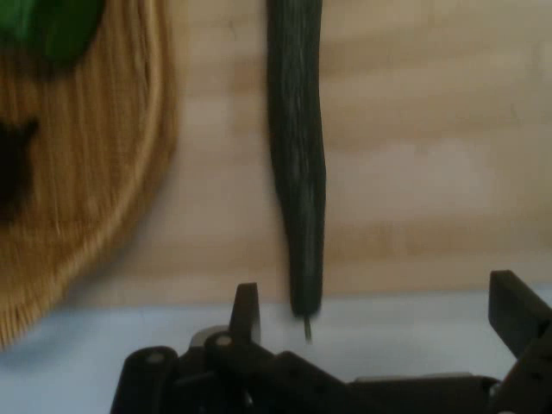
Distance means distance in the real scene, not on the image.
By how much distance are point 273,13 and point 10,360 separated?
31.5 centimetres

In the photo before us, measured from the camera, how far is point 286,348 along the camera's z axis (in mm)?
347

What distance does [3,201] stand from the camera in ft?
1.271

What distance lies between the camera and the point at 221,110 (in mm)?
368

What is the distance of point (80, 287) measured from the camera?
15.15 inches

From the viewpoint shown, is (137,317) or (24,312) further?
(137,317)

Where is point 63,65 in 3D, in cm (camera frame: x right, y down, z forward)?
(-16.0, -10.6, 39.6)

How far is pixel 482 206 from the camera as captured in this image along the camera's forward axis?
0.325 meters

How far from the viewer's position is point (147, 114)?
0.324 m

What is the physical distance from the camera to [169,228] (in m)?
0.372

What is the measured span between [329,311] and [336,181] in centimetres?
8.6

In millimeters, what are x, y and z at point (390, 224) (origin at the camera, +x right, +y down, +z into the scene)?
(73, 12, 337)

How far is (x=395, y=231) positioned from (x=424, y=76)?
102 mm

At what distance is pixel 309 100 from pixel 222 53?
8.5 cm

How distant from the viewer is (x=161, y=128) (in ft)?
1.134

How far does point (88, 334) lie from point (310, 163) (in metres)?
0.205

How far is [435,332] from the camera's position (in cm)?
32.6

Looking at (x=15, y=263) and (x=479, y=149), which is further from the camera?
(x=15, y=263)

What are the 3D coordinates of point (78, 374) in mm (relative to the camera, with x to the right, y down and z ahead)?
(-143, 122, 380)

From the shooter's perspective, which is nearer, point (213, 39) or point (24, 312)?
point (24, 312)

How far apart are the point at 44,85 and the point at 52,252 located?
0.126 meters
